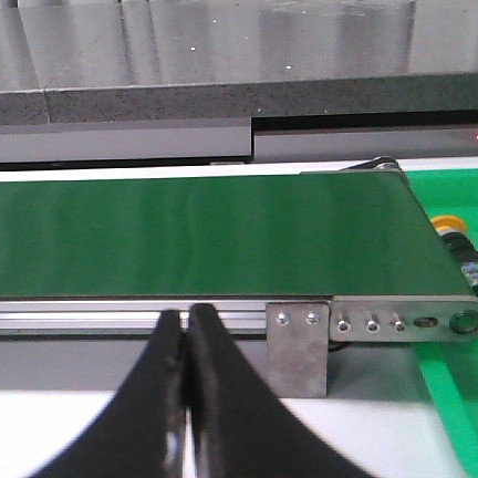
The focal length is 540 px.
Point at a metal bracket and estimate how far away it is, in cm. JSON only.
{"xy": [297, 346], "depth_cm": 29.7}
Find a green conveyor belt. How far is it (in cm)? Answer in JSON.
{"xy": [121, 239], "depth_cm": 35.3}
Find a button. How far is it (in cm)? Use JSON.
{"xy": [450, 222], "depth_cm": 39.4}
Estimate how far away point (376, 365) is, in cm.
33.2
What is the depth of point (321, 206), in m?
0.37
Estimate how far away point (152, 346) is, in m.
0.10
